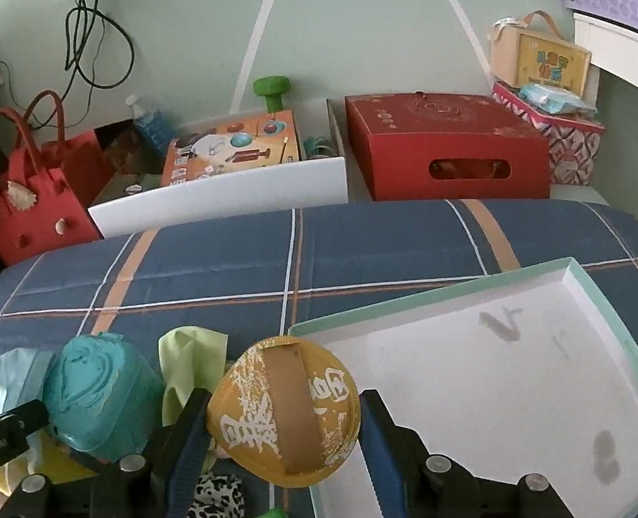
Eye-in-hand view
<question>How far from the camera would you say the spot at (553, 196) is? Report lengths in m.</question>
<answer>around 0.582m</answer>
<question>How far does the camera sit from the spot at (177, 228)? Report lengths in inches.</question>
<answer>around 18.0in</answer>
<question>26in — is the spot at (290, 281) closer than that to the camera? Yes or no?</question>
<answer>yes</answer>
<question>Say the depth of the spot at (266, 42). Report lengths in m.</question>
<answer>around 0.619m</answer>
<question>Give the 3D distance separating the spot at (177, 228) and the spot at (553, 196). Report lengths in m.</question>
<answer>around 0.688m</answer>
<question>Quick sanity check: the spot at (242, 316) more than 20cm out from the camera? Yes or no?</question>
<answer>yes</answer>
